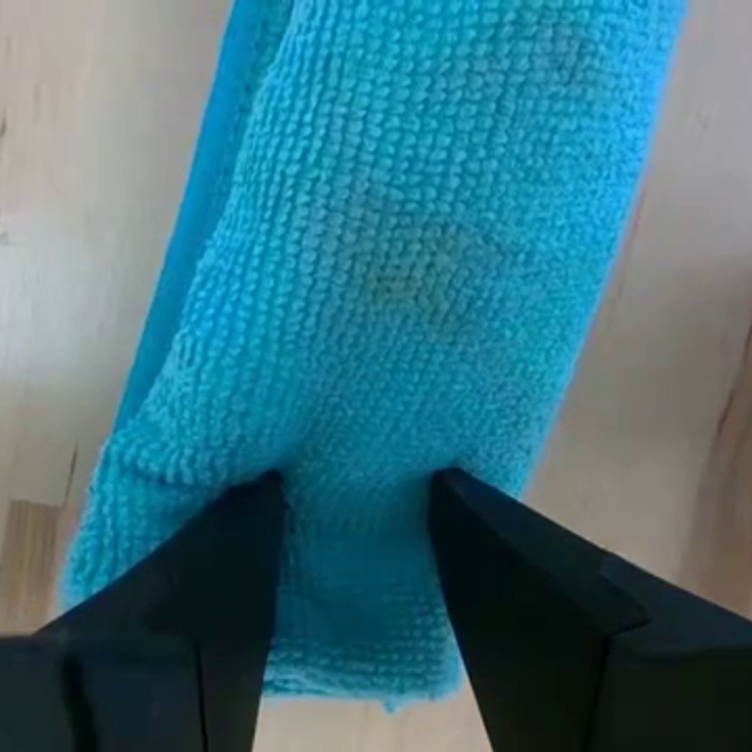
Measured at the fingertips, my distance to the blue cloth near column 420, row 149 is 55 mm.
